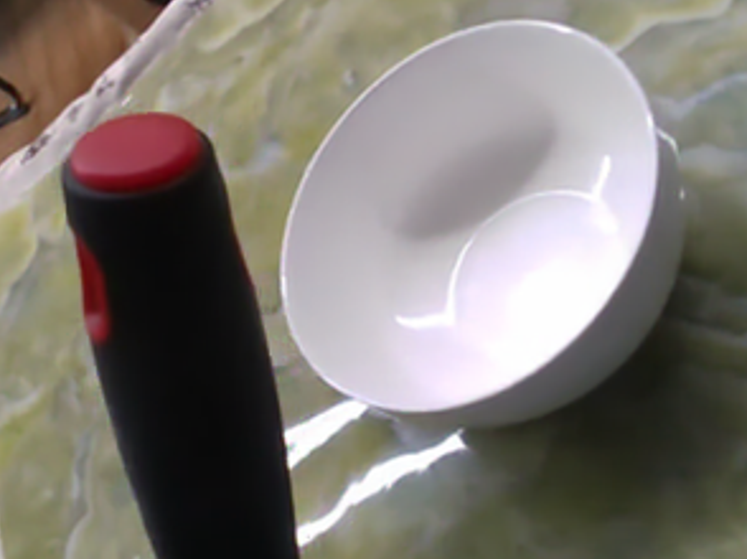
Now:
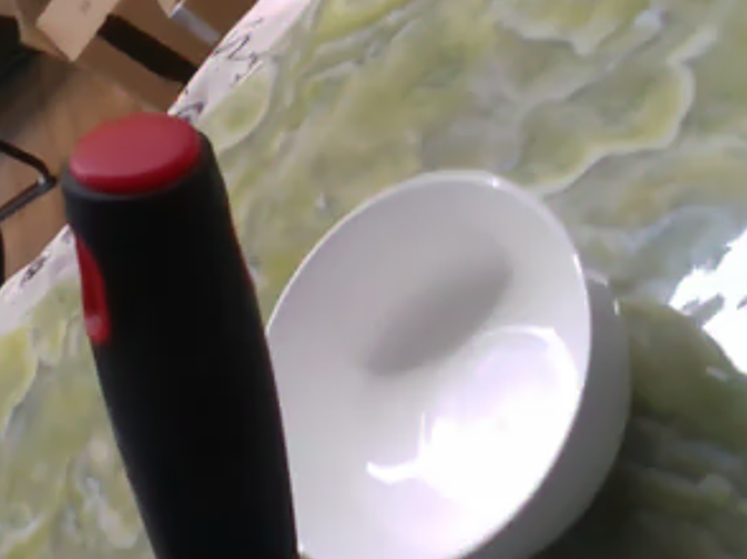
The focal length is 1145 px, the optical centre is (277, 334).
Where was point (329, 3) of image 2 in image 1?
out of view
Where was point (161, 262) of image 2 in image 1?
on the gripper
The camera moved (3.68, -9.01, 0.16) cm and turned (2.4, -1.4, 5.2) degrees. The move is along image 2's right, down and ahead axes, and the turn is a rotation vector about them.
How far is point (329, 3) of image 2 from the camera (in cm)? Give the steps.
Match in image 1: out of view, so can't triangulate
Depth ≈ 73.0 cm
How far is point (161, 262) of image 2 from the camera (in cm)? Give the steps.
Match in image 1: it moves with the camera, so can't triangulate
Depth ≈ 11.1 cm
